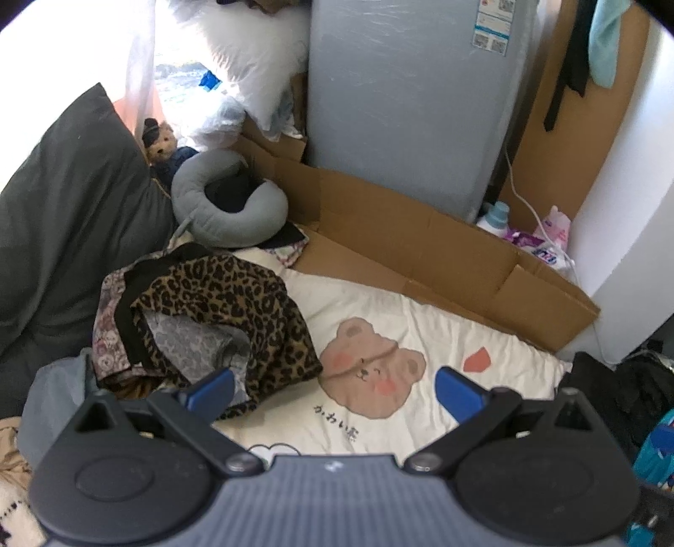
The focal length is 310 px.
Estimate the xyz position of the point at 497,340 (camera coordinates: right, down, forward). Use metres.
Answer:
(0.397, 0.113, 0.691)

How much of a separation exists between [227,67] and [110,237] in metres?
0.427

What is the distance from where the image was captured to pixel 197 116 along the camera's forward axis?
0.623 metres

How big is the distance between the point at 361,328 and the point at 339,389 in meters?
0.150

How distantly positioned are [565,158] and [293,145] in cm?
74.9

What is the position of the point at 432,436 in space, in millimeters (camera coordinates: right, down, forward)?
(190, 278, 548)

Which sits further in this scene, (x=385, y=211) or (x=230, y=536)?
(x=385, y=211)

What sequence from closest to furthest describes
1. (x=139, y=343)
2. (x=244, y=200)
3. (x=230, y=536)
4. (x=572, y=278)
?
1. (x=230, y=536)
2. (x=139, y=343)
3. (x=572, y=278)
4. (x=244, y=200)

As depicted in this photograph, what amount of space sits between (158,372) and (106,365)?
0.106m

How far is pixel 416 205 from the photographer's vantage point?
0.690 meters

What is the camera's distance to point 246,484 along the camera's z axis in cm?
5.1

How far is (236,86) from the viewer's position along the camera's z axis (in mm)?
476

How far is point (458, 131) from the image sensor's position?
1.732ft

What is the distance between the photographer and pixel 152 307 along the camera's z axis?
1.595 feet

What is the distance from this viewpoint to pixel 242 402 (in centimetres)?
50.1

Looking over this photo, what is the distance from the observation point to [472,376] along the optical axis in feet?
2.082

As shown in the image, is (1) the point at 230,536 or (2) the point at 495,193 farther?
(2) the point at 495,193

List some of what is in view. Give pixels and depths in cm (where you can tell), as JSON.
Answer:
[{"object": "grey neck pillow", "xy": [228, 211], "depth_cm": 70.9}, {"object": "cream bear-print blanket", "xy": [442, 337], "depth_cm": 69.4}, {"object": "blue-grey garment", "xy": [51, 400]}, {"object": "grey upright panel", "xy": [405, 105], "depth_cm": 51.7}, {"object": "dark pillow", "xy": [63, 219]}, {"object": "crumpled leopard-print garment", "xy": [236, 303], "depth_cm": 54.2}]
